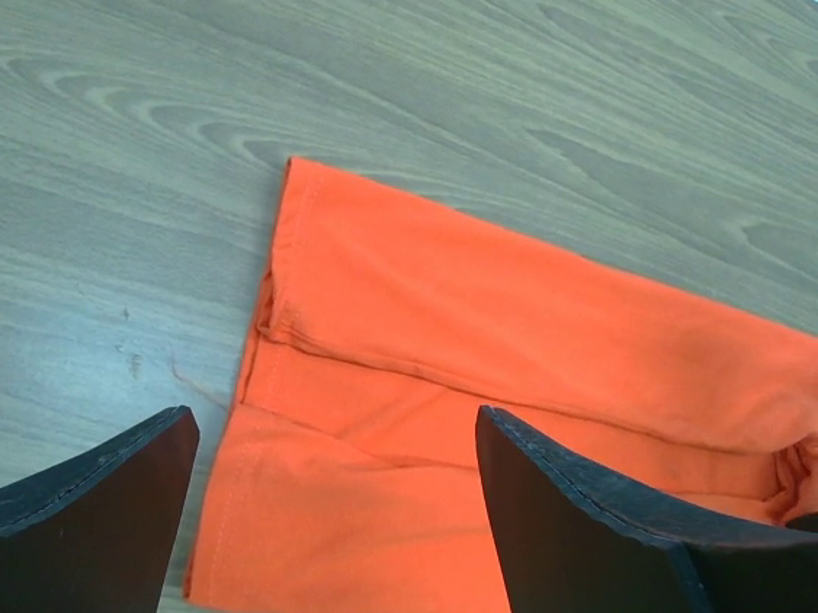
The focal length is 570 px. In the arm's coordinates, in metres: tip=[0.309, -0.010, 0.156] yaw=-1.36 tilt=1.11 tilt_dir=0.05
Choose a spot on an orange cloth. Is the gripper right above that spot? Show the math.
Orange cloth: at (409, 313)
Going straight down, the gripper lands at: (261, 441)
Gap right in the picture ≈ 0.080 m
Gap up in the picture ≈ 0.072 m
Picture right, in the arm's axes = (cos(yaw), sin(yaw)) = (cos(-1.36), sin(-1.36)) = (0.209, -0.978)
Picture up, in the arm's axes = (-sin(yaw), cos(yaw)) = (0.978, 0.209)
Move = gap right * picture right + gap up * picture up = 0.080 * (0.209, -0.978) + 0.072 * (0.978, 0.209) = (0.087, -0.063) m
Goal = tip + move = (0.309, -0.010) + (0.087, -0.063) = (0.396, -0.073) m
Length of the move = sqrt(0.087^2 + (-0.063)^2) = 0.107 m
Lined up (within 0.02 m)? 0.107 >= 0.02, so no
